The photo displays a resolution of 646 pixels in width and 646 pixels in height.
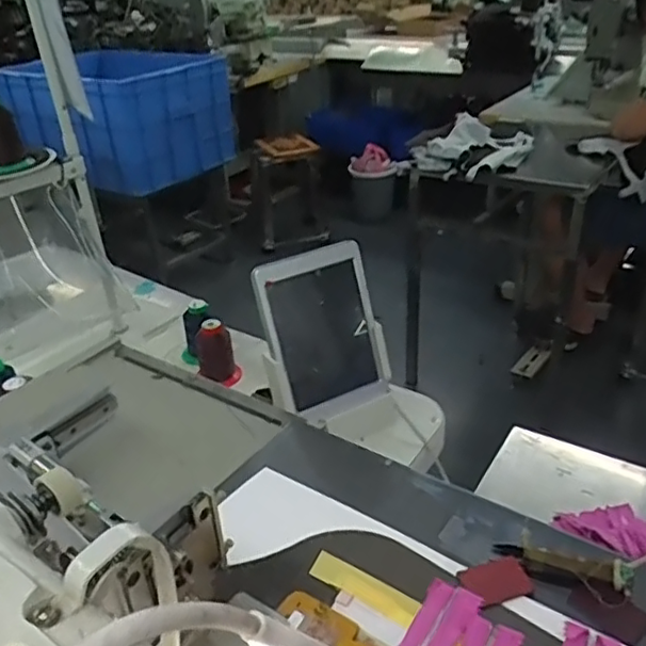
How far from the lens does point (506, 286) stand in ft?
8.19

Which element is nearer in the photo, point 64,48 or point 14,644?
point 14,644

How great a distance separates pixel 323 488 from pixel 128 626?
1.378 feet

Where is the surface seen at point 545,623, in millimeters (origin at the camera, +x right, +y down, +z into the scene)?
(164, 221, 476)

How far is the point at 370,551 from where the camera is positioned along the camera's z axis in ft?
1.77

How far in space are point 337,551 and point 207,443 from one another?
206 millimetres

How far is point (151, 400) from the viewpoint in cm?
74.6

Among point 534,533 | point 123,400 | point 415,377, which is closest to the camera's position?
point 534,533

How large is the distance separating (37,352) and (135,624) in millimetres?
1011

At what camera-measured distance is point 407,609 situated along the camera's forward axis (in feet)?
1.62

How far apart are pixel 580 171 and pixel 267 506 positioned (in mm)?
1751

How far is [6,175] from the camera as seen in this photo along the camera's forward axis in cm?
95.2

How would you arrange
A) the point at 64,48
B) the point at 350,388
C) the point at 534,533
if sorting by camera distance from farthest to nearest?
the point at 64,48, the point at 350,388, the point at 534,533

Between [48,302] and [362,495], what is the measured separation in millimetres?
646

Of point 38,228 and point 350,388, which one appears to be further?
point 38,228

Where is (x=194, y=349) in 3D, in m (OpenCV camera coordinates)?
(-0.200, 0.041, 1.006)

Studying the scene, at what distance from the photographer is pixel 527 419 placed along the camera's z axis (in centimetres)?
216.0

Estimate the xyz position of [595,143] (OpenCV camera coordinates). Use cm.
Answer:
(81.3, -53.6, 193.0)

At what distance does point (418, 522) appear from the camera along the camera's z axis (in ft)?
1.83

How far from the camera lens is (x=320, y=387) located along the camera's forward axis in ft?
2.70

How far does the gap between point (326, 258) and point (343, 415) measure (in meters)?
0.20

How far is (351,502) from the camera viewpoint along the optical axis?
59.0 cm

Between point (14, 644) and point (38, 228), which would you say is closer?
point (14, 644)
